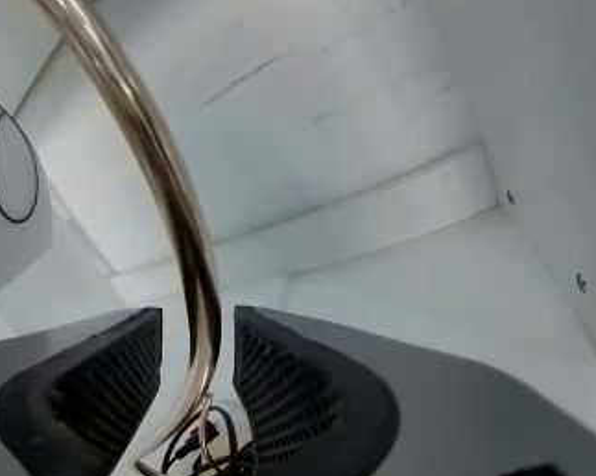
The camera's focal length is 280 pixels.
Which one is farther, camera-wise: the spot at pixel (98, 128) or the spot at pixel (96, 270)?
the spot at pixel (96, 270)

The spot at pixel (250, 222) closer than 60 centimeters to the lens?
yes

quick check: the spot at pixel (78, 281) or the spot at pixel (312, 301) closer to cam?
the spot at pixel (312, 301)

What's the camera's distance to the spot at pixel (146, 261)?
approximately 50.0 centimeters

how about the spot at pixel (13, 109), is it farther than 15 centimeters from the camera
yes

